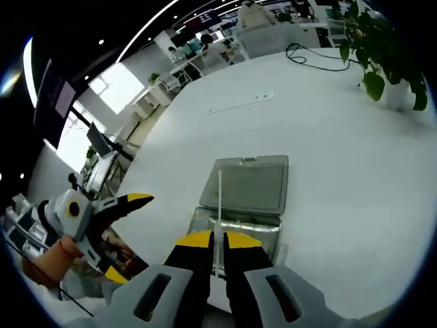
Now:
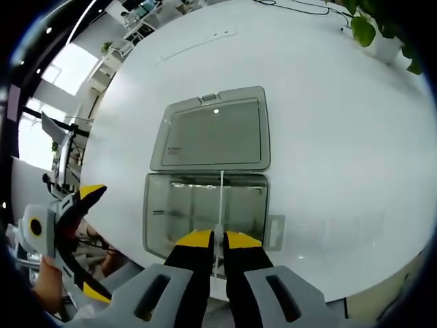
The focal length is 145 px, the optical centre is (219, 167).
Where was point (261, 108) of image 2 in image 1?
[285, 170]
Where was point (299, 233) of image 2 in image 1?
[301, 262]
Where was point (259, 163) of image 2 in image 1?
[277, 210]
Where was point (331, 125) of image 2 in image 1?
[335, 182]
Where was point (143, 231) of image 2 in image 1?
hidden
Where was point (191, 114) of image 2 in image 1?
[234, 169]
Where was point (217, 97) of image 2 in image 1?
[255, 160]
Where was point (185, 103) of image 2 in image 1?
[230, 160]
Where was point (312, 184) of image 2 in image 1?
[314, 227]
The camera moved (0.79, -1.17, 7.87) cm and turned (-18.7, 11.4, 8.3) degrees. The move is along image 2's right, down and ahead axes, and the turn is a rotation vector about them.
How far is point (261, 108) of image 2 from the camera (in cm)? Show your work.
In image 1: (285, 170)
Lens distortion: too large to triangulate
Depth ≈ 16.2 cm
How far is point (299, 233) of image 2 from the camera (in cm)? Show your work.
In image 1: (301, 262)
Lens distortion: too large to triangulate
Depth ≈ 14.1 cm
